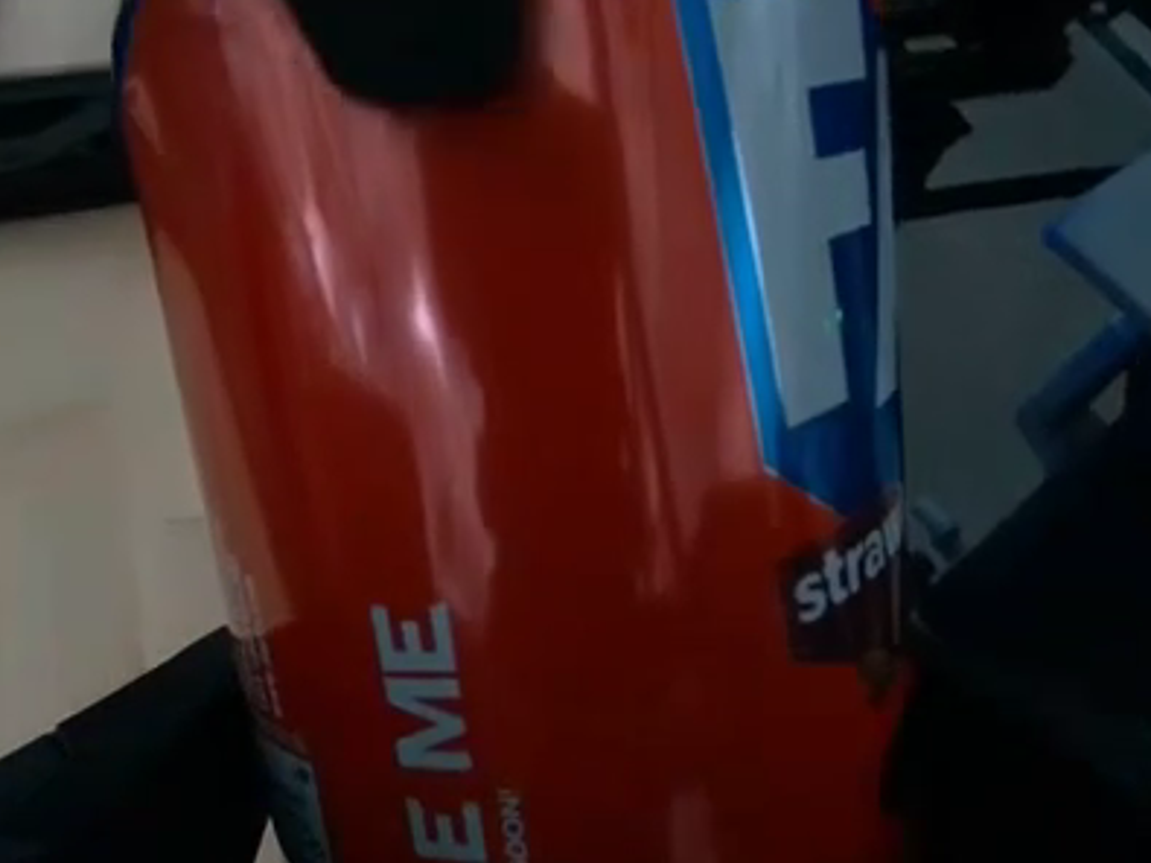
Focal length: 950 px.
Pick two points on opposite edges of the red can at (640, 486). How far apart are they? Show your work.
True size ~ 5.6 cm
Endpoints: (210, 505), (900, 476)
Size in the image = sqrt((900 - 210)**2 + (505 - 476)**2) = 691 px
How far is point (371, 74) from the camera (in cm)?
6.2
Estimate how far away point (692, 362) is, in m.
0.067
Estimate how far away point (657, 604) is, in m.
0.070
